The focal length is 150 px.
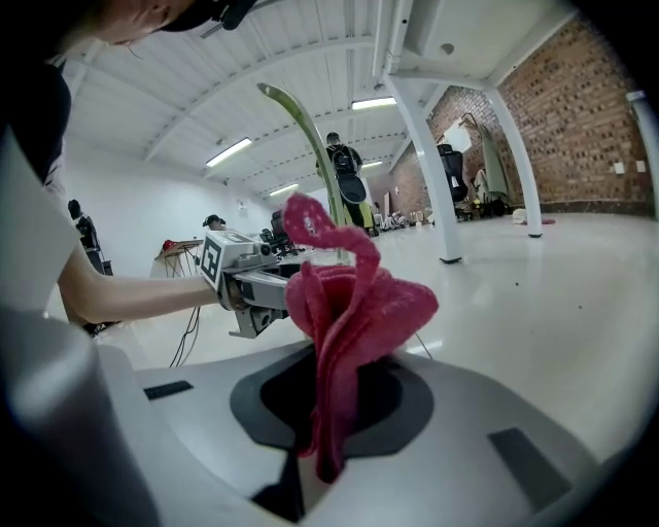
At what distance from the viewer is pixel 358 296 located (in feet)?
0.214

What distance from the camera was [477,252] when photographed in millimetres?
425

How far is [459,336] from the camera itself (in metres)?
0.158

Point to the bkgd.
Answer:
[339, 166]

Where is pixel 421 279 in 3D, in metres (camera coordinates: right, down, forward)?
(0.233, 0.042, 0.375)

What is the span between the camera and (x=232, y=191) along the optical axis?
427.1 centimetres

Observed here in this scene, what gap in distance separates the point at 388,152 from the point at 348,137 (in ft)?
7.048

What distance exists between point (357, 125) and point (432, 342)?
4.796 meters

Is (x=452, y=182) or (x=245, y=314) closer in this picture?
(x=245, y=314)

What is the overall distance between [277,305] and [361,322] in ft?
0.381

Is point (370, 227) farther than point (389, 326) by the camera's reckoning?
Yes

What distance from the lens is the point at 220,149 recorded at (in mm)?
2680

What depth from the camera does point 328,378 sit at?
0.067 metres

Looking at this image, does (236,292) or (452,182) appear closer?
(236,292)

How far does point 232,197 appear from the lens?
13.892ft

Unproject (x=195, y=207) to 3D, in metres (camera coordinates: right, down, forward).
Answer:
(-3.310, -1.351, 2.889)

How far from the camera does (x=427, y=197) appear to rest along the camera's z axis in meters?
3.766

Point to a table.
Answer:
(176, 248)

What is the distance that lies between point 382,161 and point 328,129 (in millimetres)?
2918
